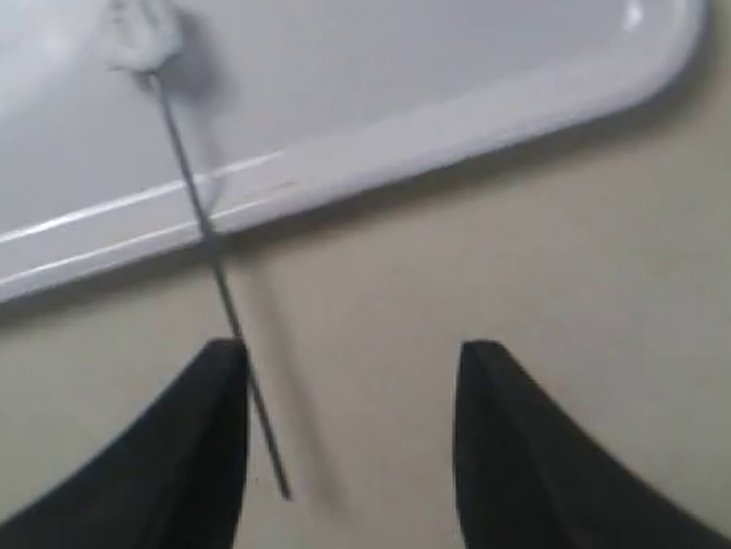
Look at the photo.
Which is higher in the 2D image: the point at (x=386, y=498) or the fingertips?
The fingertips are higher in the 2D image.

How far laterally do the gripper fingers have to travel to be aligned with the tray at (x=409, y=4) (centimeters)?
Probably 1.7 cm to the right.

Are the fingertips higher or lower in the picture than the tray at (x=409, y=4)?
The fingertips are lower in the picture.

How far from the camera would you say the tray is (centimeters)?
Around 22.7 cm.

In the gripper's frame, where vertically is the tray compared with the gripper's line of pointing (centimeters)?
Jog 4.2 cm up.

